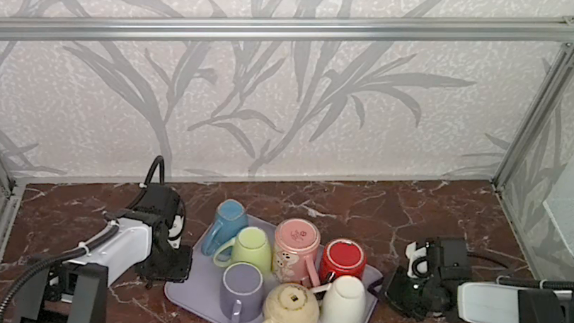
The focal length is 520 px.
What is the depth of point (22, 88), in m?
1.082
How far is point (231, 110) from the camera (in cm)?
113.9
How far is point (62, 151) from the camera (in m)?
1.218
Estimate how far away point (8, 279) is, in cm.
107.5
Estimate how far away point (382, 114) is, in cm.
115.5
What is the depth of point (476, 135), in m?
1.199
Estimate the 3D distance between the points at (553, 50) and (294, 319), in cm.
74.2
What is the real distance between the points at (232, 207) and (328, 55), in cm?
36.1
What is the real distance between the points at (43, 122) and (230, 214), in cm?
47.5
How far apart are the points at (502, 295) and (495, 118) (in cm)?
65.7
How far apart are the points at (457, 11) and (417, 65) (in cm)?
12.3
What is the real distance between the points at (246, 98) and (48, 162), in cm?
50.1
